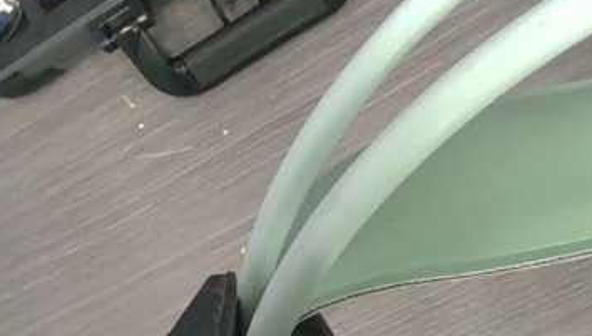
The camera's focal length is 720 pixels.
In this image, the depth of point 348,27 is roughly 432 millimetres.
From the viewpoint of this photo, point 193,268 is 450 millimetres away.
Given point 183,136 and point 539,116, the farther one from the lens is point 183,136.
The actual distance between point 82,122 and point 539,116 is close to 389 millimetres.
